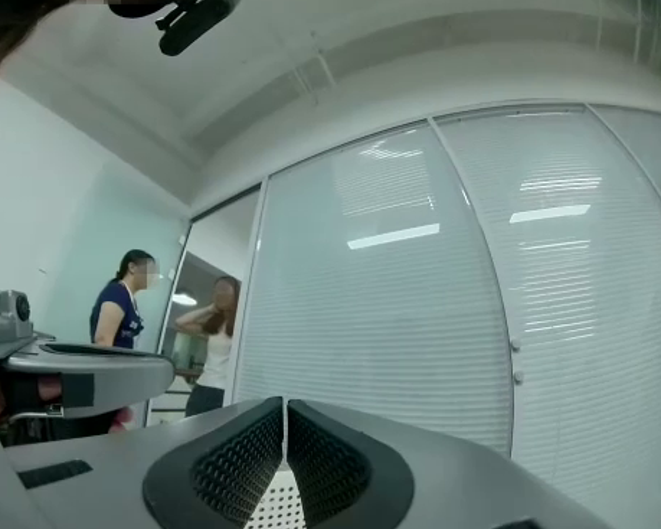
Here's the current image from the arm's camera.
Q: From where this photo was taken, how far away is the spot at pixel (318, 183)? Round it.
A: 1.2m.
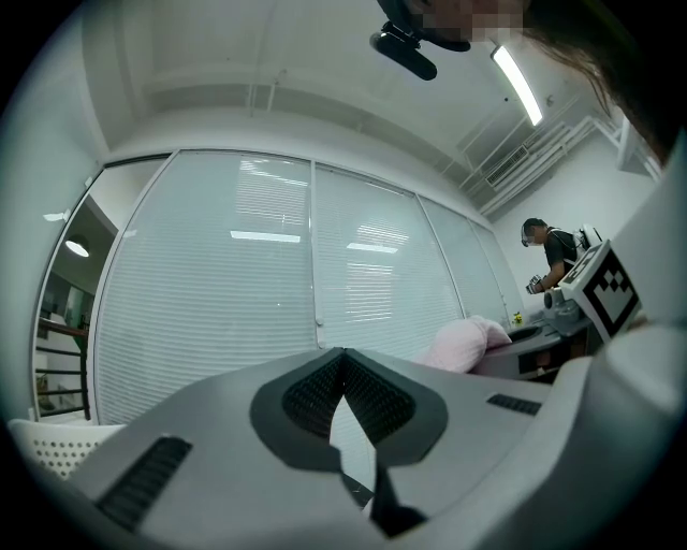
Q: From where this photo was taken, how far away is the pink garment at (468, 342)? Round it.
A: 0.1m.
